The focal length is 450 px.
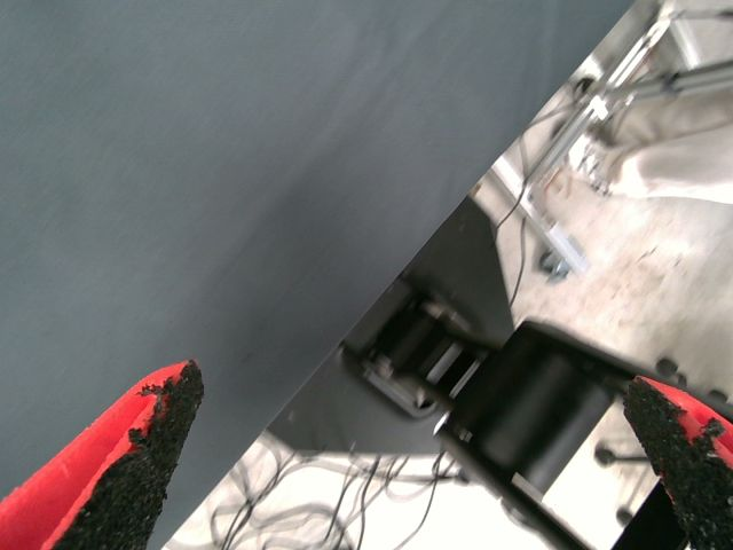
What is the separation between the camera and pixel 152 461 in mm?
74

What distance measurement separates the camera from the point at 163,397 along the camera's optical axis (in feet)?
0.257

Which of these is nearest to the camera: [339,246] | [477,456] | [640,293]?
[339,246]

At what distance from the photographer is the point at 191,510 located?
0.193 m

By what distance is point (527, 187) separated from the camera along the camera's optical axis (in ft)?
3.611

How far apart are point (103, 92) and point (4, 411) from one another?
12.0cm

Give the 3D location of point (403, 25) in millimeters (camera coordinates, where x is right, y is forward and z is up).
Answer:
(13, 189, 108)

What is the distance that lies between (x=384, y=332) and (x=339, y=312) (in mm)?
673

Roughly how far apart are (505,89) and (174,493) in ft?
0.775

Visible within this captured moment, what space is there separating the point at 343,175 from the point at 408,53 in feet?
0.199

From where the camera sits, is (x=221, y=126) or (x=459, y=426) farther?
(x=459, y=426)

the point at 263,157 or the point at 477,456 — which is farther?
the point at 477,456

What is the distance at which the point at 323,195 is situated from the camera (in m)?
0.189

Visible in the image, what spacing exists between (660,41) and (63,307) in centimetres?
152.8

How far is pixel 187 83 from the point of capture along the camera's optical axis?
0.163m

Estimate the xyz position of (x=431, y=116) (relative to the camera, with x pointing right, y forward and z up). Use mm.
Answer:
(26, 201, 74)

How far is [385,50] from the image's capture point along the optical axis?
188mm

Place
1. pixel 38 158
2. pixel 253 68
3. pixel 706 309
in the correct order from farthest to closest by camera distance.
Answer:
1. pixel 706 309
2. pixel 253 68
3. pixel 38 158

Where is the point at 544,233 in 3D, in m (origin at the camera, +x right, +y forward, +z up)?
(0.443, 1.157, 0.121)

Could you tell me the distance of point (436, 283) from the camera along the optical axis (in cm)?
88.4

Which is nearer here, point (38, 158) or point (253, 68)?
point (38, 158)

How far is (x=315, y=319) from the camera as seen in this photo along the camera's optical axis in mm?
198

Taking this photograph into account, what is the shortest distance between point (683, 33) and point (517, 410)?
1.301m
